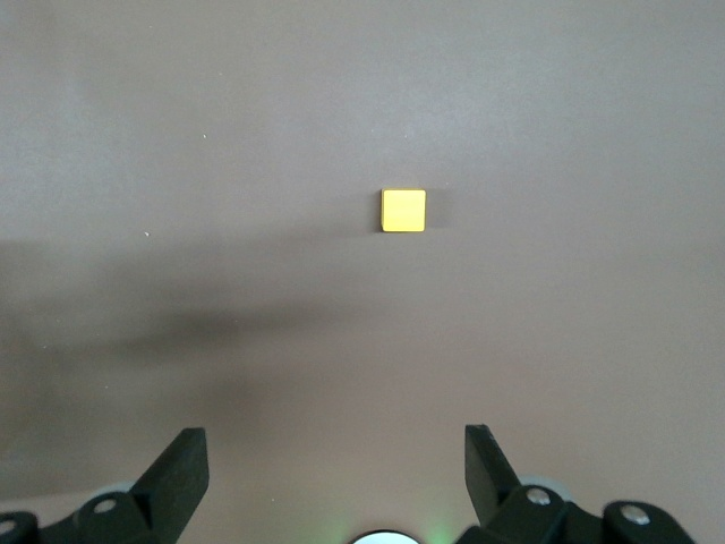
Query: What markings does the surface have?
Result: A few tiny pale specks
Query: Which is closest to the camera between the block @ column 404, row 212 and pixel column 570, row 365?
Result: The block @ column 404, row 212 sits closer.
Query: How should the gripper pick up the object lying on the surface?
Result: Center the open fingers around it, then close them gently on two opposite sides.
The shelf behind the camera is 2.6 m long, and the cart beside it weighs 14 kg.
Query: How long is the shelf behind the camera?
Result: The shelf is 2.6 m long.
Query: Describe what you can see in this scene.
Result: A small yellow block sits on a plain, greyish-brown surface with soft shadows on it. Two black gripper fingers reach in from the bottom corners, and part of a bright round shape shows at the bottom edge between them.
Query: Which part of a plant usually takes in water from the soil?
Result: The roots
